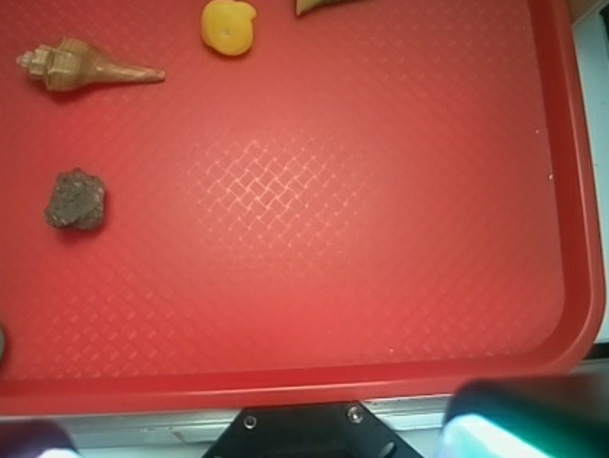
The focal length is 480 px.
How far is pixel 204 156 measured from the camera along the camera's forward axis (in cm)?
29.9

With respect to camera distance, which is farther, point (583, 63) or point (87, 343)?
point (583, 63)

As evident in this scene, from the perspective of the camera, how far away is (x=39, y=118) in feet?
0.963

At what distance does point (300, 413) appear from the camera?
26.3 cm

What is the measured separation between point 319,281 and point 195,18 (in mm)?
186

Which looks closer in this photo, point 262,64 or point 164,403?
point 164,403

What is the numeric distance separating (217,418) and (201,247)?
10.2cm

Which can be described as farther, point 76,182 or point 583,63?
point 583,63

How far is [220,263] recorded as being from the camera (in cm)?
28.9

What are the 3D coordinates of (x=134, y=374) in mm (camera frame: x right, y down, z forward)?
(-101, 86, 273)

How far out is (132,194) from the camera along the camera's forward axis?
0.291 meters

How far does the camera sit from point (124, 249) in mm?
284

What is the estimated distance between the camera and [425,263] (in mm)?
301

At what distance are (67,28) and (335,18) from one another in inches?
6.81

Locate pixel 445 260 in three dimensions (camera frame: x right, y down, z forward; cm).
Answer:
(8.8, 2.0, 30.3)

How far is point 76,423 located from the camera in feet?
0.861

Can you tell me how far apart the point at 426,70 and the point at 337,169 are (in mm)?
89
